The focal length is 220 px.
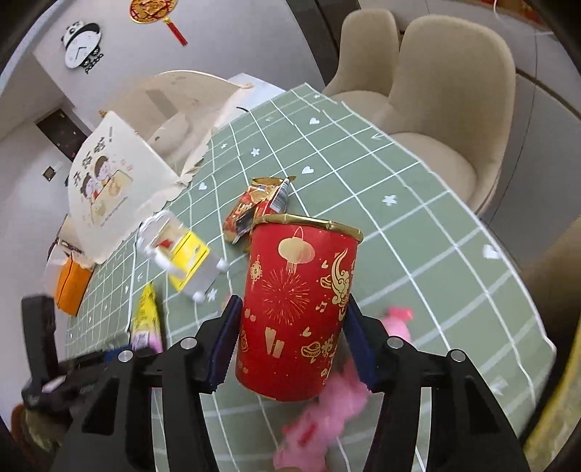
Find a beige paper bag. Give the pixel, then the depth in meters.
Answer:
[120,182], 0.352 meters

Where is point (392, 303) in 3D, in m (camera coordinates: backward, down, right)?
(-0.152, 0.044, 0.076)

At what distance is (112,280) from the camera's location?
1.103ft

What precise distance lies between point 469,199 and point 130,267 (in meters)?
0.81

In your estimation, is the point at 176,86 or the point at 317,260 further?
the point at 176,86

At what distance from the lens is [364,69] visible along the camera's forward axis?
0.77 meters

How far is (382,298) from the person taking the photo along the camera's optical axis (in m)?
0.16

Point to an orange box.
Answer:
(71, 287)

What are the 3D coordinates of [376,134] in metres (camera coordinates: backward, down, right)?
(-0.244, -0.138, 0.107)

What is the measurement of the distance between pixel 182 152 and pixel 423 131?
0.78 m

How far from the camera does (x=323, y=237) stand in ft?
0.29

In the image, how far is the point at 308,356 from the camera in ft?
0.29

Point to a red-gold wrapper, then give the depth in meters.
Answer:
[254,207], 0.216 meters

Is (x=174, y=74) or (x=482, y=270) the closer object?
(x=482, y=270)

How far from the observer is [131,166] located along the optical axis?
1.131ft

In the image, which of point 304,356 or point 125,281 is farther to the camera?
point 125,281

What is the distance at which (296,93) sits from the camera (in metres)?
0.39

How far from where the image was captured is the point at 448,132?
53.6cm

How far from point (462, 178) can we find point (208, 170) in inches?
27.05

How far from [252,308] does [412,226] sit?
151 mm
